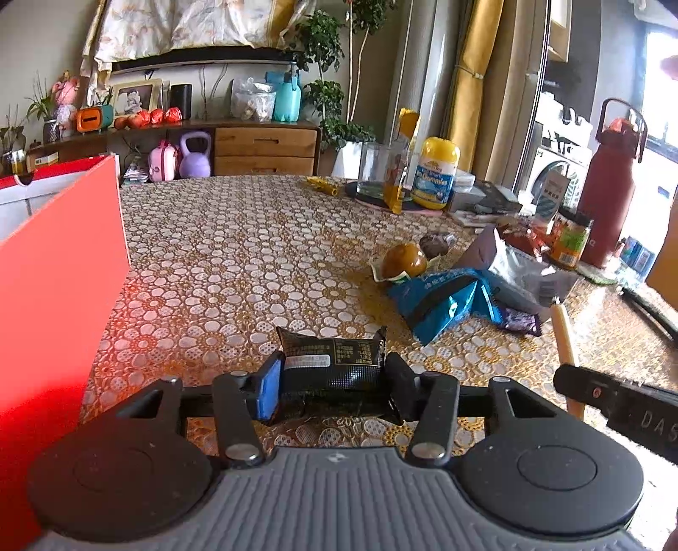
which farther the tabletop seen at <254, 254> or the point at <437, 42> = The point at <437, 42>
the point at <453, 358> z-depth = 204 millimetres
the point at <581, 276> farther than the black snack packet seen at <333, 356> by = 228 millimetres
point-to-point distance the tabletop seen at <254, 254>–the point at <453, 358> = 195 millimetres
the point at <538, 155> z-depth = 1346 millimetres
